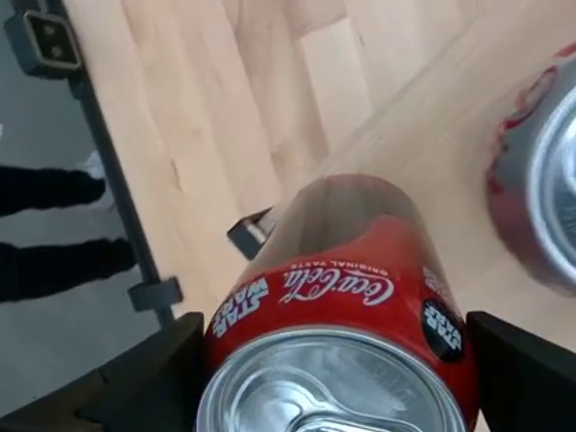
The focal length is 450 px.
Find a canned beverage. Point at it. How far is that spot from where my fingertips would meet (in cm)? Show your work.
Where the fingertips would meet: at (341, 329), depth ~ 10.9 cm
Canned beverage: at (337, 416), depth ~ 8.4 cm
Ahead = object depth - fingertip depth = 8.4 - 10.9 = -2.5 cm
Right of the fingertips ~ -0.3 cm
Down from the fingertips ~ 1.2 cm
Distance = sqrt(ahead**2 + right**2 + down**2) = sqrt((-2.5)**2 + (-0.3)**2 + 1.2**2) = 2.8 cm
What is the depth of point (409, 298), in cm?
8.7
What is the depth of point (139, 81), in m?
0.402
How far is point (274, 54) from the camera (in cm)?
36.3
